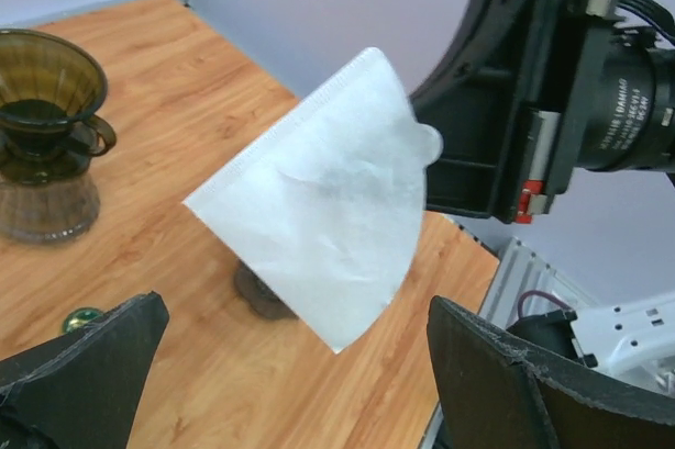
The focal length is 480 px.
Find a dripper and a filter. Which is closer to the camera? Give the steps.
Dripper: at (31, 81), depth ≈ 39.6 cm
Filter: at (324, 206), depth ≈ 22.5 cm
Compare the depths: 22.5 < 39.6
Closer to the camera: filter
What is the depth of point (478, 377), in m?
0.108
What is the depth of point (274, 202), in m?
0.226
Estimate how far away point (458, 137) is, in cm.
21.6
